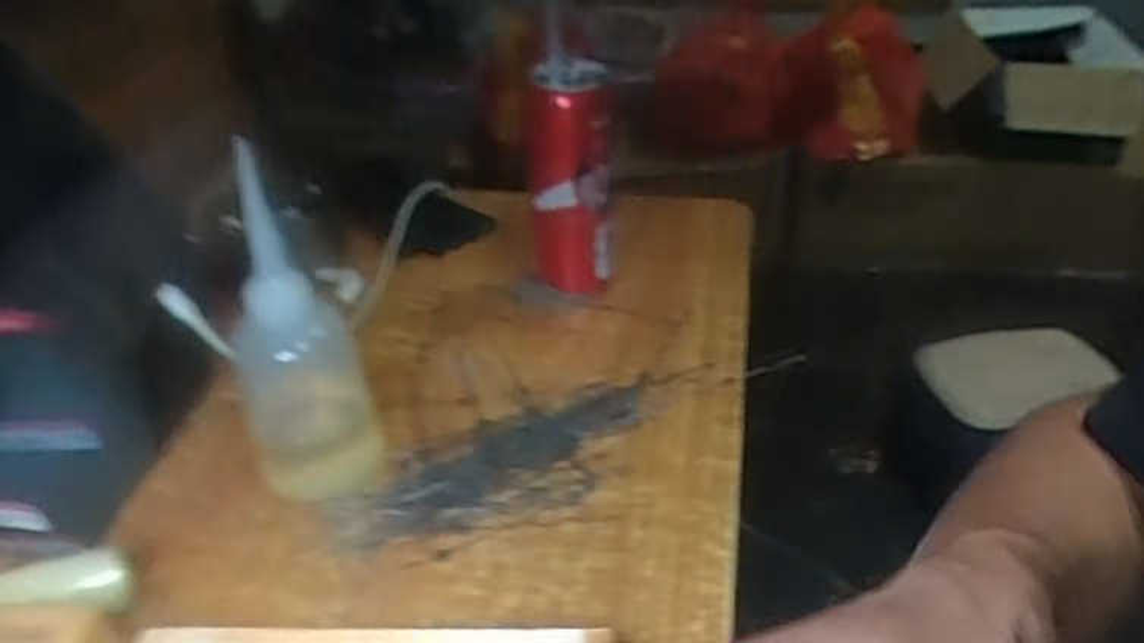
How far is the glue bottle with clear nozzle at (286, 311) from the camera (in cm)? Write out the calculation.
Endpoints: (234, 137), (336, 496)
Actual span ≈ 18.1 cm
Apparent span = √((336 − 234)² + (496 − 137)²) = 373 px
Focal length ≈ 930 px
Depth = focal length × actual span / apparent span = 930 × 18.1 / 373 = 45.1 cm
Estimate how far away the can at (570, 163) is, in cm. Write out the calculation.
Endpoints: (574, 58), (570, 294)
Actual span ≈ 15.3 cm
Apparent span = √((574 − 570)² + (294 − 58)²) = 236 px
Depth = focal length × actual span / apparent span = 930 × 15.3 / 236 = 60.3 cm
